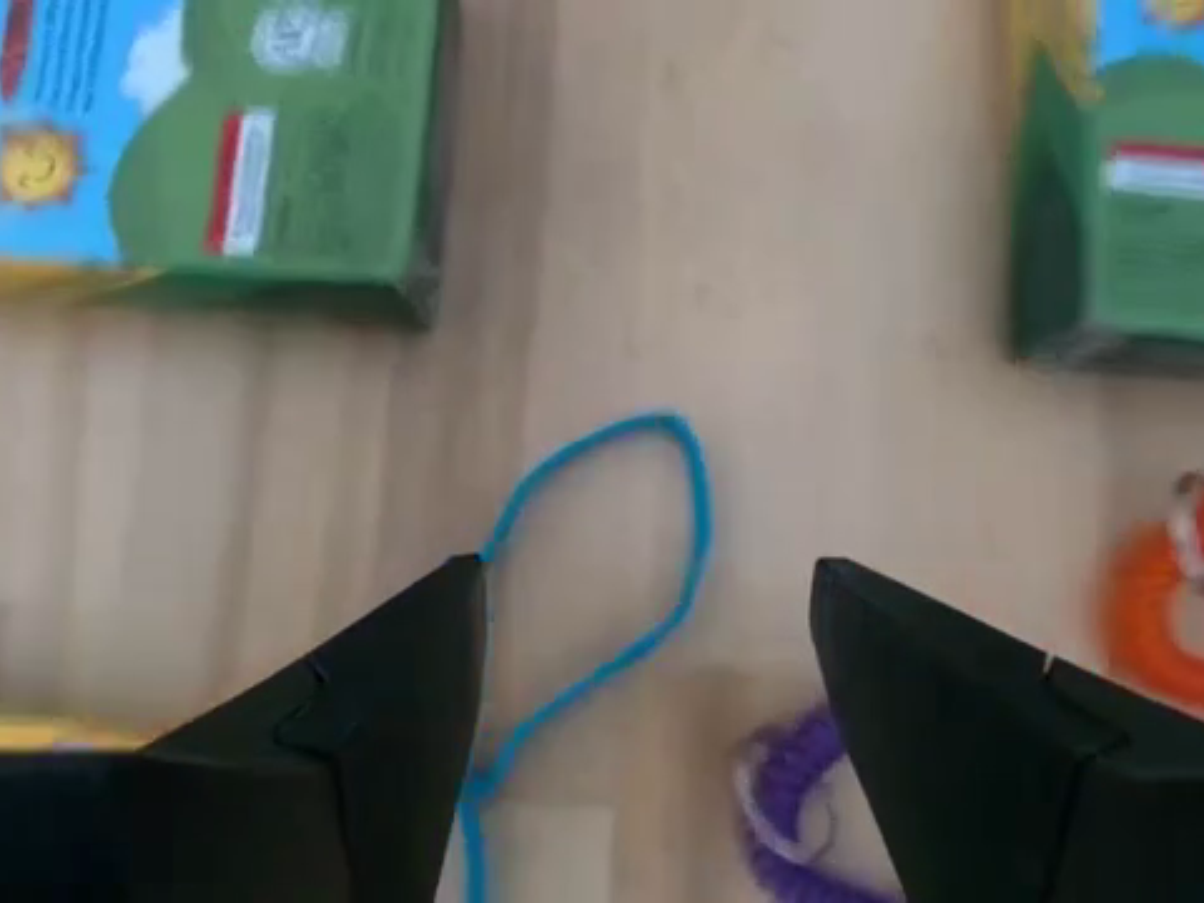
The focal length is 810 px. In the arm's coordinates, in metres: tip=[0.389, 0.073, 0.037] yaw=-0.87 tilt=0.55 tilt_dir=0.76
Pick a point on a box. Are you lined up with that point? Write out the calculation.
Box: at (154, 151)
Where the gripper would land: (645, 606)
Gap right in the image: about -0.081 m
Gap up in the image: about 0.072 m
Image right, in the arm's axes = (cos(yaw), sin(yaw)) = (cos(-0.87), sin(-0.87)) = (0.645, -0.764)
Image up, in the arm's axes = (-sin(yaw), cos(yaw)) = (0.764, 0.645)
Move = gap right * image right + gap up * image up = -0.081 * (0.645, -0.764) + 0.072 * (0.764, 0.645) = (0.003, 0.108) m
New position = tip + move = (0.389, 0.073) + (0.003, 0.108) = (0.392, 0.181) m
Length of the move = sqrt(0.003^2 + 0.108^2) = 0.108 m
Lined up (within 0.02 m)? 0.108 >= 0.02, so no
